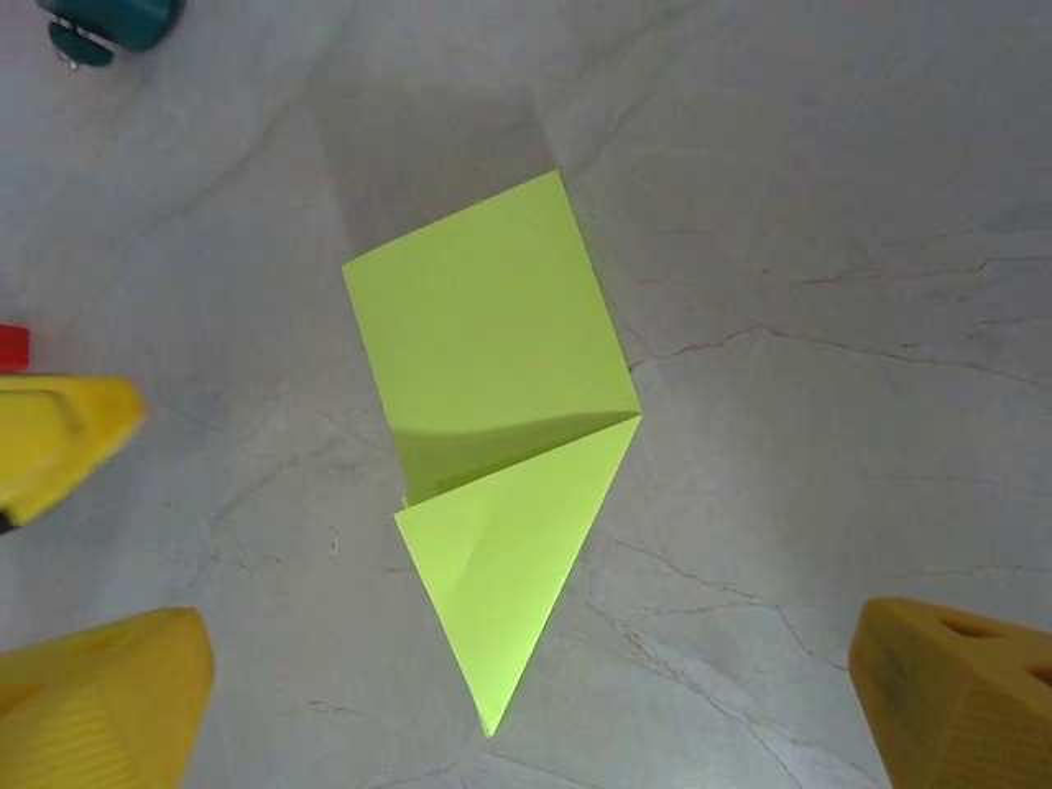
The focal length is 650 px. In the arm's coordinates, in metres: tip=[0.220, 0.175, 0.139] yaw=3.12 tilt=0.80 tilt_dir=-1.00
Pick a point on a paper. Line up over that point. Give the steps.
Paper: at (510, 398)
Where the gripper would land: (732, 571)
Gap right in the image ~ -0.072 m
Gap up in the image ~ 0.060 m
Image right, in the arm's axes = (cos(yaw), sin(yaw)) = (cos(3.12), sin(3.12)) = (-1.000, 0.022)
Image up, in the arm's axes = (-sin(yaw), cos(yaw)) = (-0.022, -1.000)
Move = gap right * image right + gap up * image up = -0.072 * (-1.000, 0.022) + 0.060 * (-0.022, -1.000) = (0.071, -0.062) m
New position = tip + move = (0.220, 0.175) + (0.071, -0.062) = (0.291, 0.113) m
Distance to move = sqrt(0.071**2 + (-0.062)**2) = 0.094 m
Lined up to begin with (within 0.02 m)? 0.094 >= 0.02, so no
